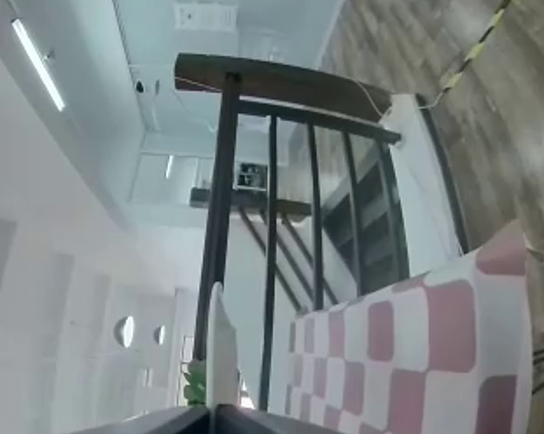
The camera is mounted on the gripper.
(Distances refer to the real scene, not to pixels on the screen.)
1. What's the spatial distance between the spot at <158, 226> and the spot at <76, 63>? Reply in plain English.
Somewhere around 258 cm.
2. Please tell me the depth of the spot at <282, 317> as seen from the camera. Reply in plain English.
It's about 230 cm away.
3. If I'm looking through this camera, how far away is the spot at <424, 209>? Reply in plain English.
125 cm from the camera.
4. Camera-wise, the spot at <326, 161> or the spot at <438, 245>, which is closer? Reply in plain English.
The spot at <438, 245> is nearer.
5. Quick one: depth of the spot at <446, 308>? Reply in plain English.
Maybe 27 cm.
6. need distance the spot at <424, 209> to the spot at <438, 245>
Reply in plain English.
Around 20 cm, point to point.
